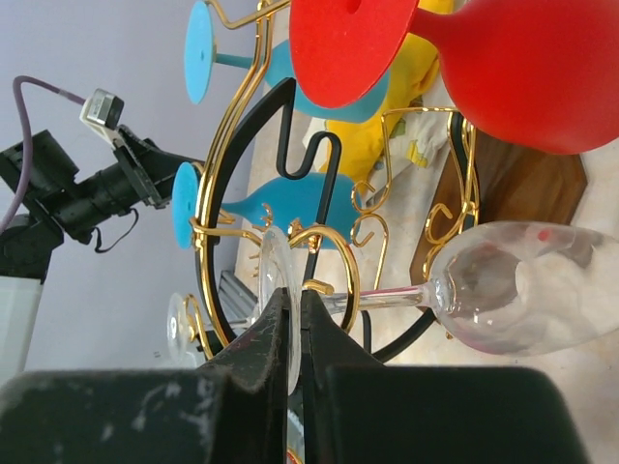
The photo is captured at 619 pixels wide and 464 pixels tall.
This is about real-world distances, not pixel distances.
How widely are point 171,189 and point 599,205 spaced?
427mm

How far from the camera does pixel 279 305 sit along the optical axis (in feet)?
0.376

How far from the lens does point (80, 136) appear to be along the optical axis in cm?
72.8

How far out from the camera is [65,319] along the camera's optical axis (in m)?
0.800

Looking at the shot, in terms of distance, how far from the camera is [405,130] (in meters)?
0.437

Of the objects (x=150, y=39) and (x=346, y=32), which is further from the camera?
(x=150, y=39)

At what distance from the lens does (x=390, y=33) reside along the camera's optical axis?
0.116 meters

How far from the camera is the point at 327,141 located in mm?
563

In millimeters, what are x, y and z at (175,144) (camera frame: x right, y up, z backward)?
(-290, 197, -820)

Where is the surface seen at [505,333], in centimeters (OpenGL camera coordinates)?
(8.4, -4.2, -16.1)

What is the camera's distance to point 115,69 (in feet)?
2.376

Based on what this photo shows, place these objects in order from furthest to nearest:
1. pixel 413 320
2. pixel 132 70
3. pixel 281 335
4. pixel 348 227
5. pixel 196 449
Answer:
pixel 132 70 → pixel 413 320 → pixel 348 227 → pixel 281 335 → pixel 196 449

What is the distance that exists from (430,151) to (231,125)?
0.271m

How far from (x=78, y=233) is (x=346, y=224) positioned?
34.3 cm

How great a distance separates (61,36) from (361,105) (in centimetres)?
63.0

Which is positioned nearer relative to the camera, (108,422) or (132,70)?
(108,422)

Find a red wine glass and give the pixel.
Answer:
[522, 68]

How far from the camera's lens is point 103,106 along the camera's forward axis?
446mm
